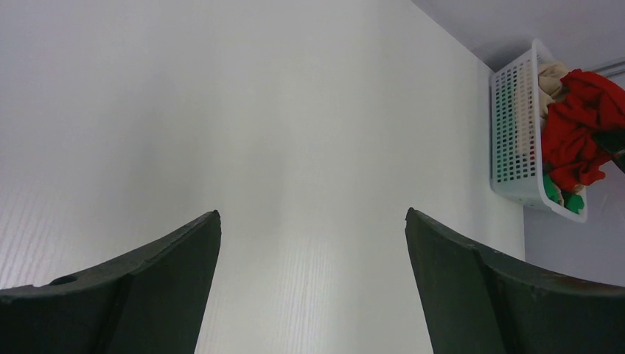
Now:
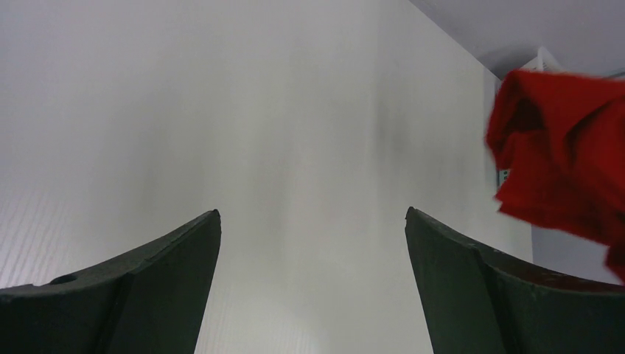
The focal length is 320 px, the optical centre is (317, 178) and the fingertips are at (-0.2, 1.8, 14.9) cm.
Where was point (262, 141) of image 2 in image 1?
[255, 140]
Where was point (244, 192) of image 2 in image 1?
[239, 191]
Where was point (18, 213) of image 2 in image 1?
[13, 209]
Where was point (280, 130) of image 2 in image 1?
[273, 129]
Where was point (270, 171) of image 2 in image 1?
[265, 170]
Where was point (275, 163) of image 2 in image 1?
[269, 162]
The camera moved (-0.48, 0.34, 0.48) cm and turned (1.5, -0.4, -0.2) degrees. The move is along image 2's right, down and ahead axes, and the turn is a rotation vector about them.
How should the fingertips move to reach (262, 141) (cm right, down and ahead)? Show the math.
Same point in image 1: (255, 140)
Lens distortion: small
Corrected for the turn = (255, 140) rotated by (-1.5, 0.4, 0.2) degrees = (258, 148)
Disparity in y = 148 - 141 = 7 px, too small to triangulate
Estimated depth ≈ 34.8 cm
Right of the camera = (x - centre x) · depth / focal length = (262 - 317) · 34.8 / 320 = -6.0 cm
Down from the camera = (y - centre y) · depth / focal length = (141 - 178) · 34.8 / 320 = -4.0 cm
From the fingertips = (right, down, depth) - fingertips = (-6.0, -4.0, 34.8) - (-0.2, 1.8, 14.9) = (-5.8, -5.8, 19.9) cm
Between the fingers? no
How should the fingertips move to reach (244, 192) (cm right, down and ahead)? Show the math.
Same point in image 1: (239, 191)
Lens distortion: small
Corrected for the turn = (239, 191) rotated by (-1.5, 0.4, 0.2) degrees = (241, 199)
Disparity in y = 199 - 192 = 7 px, too small to triangulate
Estimated depth ≈ 32.7 cm
Right of the camera = (x - centre x) · depth / focal length = (244 - 317) · 32.7 / 320 = -7.5 cm
Down from the camera = (y - centre y) · depth / focal length = (192 - 178) · 32.7 / 320 = 1.4 cm
From the fingertips = (right, down, depth) - fingertips = (-7.5, 1.4, 32.7) - (-0.2, 1.8, 14.9) = (-7.3, -0.4, 17.8) cm
Between the fingers? no
